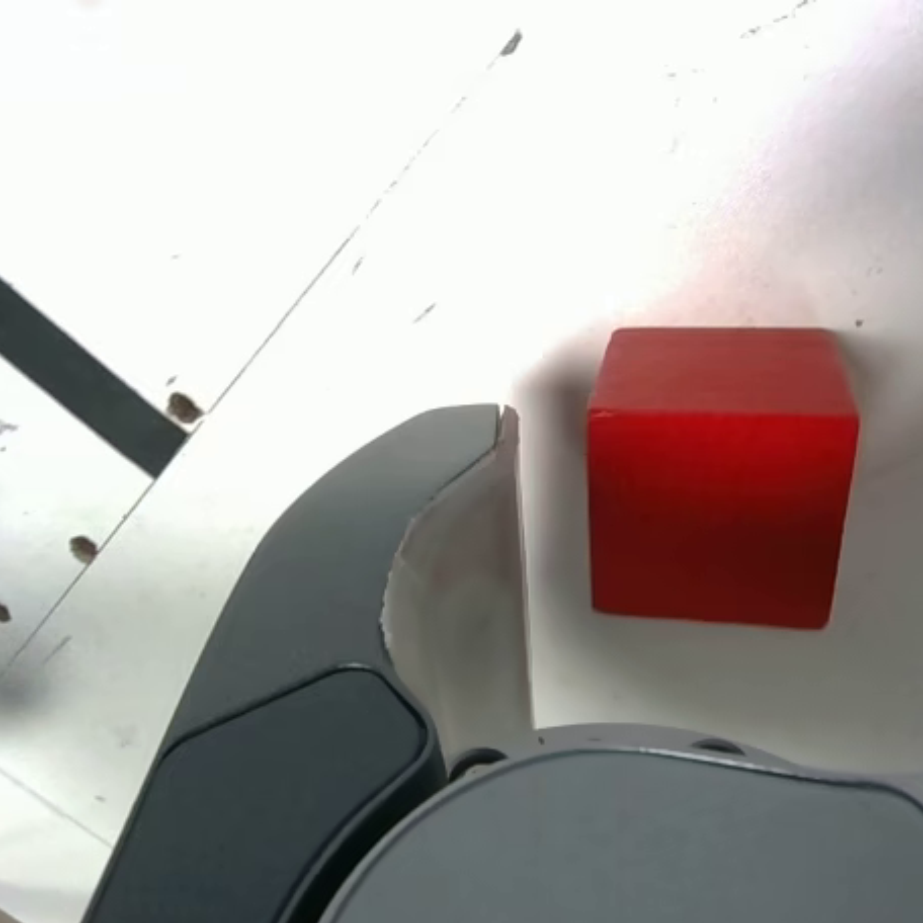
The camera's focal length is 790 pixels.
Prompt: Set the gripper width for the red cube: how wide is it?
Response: 1.5 inches

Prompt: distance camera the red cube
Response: Looks like 4.7 inches.

